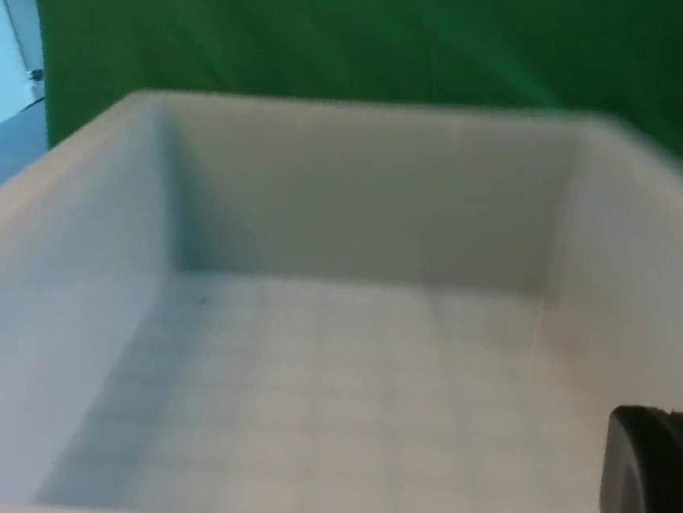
- depth to point (352, 401): 487 mm.
- point (111, 55) z-depth: 614 mm.
- point (273, 6) camera distance: 594 mm.
- depth reading for point (400, 60): 603 mm.
